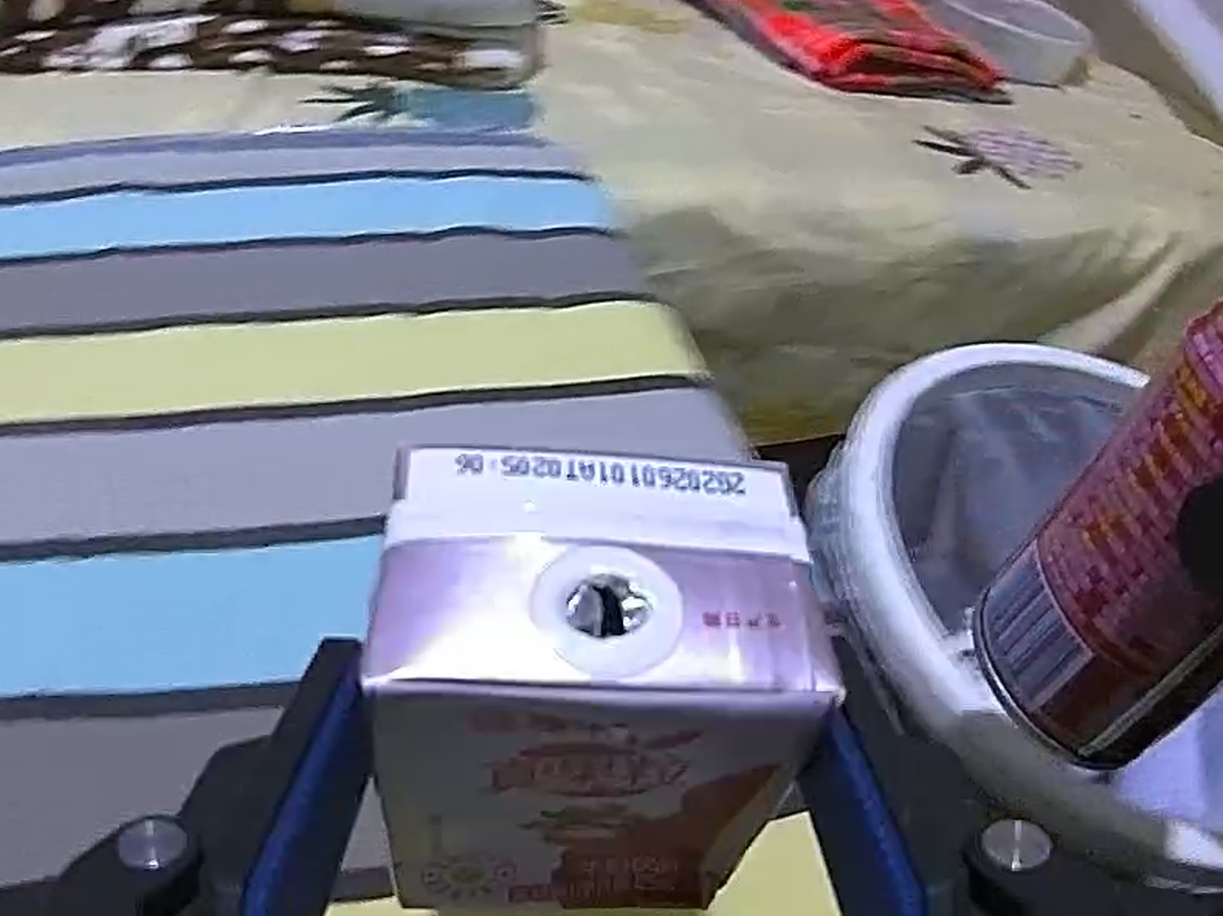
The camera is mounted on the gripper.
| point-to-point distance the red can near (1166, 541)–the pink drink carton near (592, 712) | 10.1 cm |
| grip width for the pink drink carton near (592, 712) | 5.1 cm |
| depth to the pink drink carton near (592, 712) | 9.6 cm |
